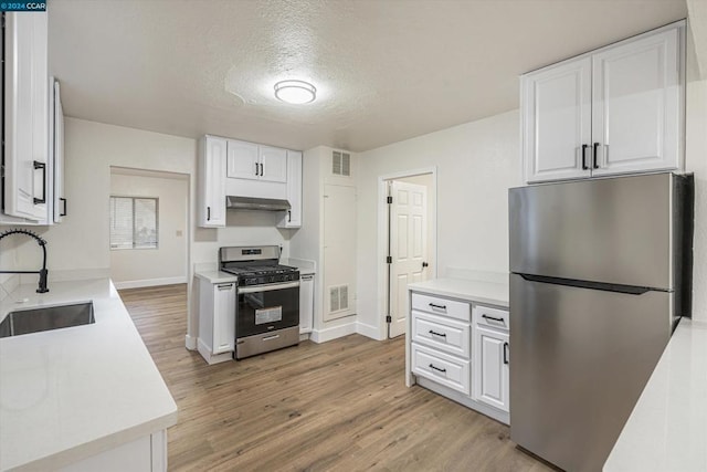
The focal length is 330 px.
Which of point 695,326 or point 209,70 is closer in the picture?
point 695,326

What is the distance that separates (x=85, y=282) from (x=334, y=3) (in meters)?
3.07

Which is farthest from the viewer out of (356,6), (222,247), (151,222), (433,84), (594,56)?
(151,222)

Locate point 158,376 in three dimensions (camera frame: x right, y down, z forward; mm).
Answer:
(-623, 448, 1056)

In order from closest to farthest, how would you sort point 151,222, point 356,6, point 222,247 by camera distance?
point 356,6 < point 222,247 < point 151,222

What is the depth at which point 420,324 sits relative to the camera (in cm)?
286

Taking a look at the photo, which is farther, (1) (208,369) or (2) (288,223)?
(2) (288,223)

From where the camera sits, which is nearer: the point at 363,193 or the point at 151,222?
the point at 363,193

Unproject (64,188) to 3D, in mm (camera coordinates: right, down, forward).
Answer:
(-2642, -435, 3021)

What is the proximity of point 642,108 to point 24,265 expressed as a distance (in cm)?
456

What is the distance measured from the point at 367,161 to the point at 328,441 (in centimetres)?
318

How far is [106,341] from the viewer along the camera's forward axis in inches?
53.7

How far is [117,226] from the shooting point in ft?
23.4

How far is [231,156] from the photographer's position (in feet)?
12.2

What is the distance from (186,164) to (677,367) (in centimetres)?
412

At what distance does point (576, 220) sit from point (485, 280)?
1362 millimetres

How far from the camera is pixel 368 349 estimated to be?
3846mm

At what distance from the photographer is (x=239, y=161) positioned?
149 inches

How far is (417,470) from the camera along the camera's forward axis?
76.3 inches

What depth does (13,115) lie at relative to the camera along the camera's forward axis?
879mm

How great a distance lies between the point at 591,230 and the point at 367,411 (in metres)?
1.97

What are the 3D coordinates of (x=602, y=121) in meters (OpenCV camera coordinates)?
(1.41, -0.65, 1.88)

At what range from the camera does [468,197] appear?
3.20 metres
